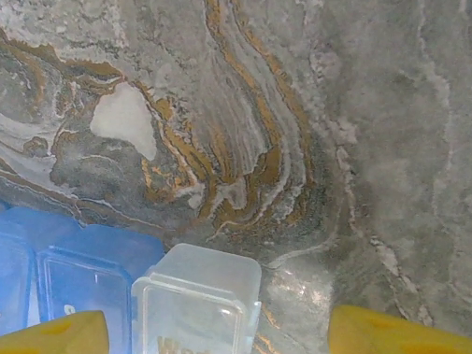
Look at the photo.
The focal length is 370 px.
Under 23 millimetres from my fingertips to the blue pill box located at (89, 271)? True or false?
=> False
